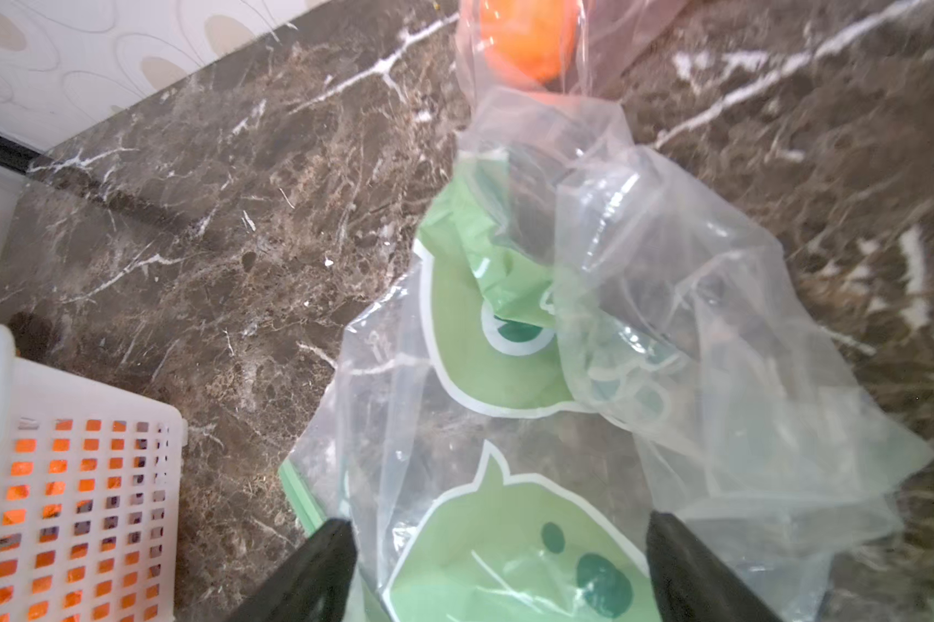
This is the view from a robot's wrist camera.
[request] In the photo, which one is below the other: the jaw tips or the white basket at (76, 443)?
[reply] the jaw tips
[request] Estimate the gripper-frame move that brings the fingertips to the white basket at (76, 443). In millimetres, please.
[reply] left by 240 mm, down by 59 mm and forward by 92 mm
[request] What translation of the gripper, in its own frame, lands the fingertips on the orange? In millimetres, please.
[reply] right by 12 mm, up by 129 mm and forward by 160 mm
